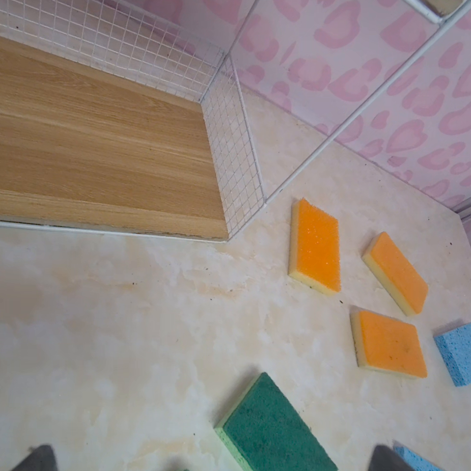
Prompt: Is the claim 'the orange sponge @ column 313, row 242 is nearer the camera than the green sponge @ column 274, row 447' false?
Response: yes

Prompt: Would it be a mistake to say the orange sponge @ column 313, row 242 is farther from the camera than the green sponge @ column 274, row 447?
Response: no

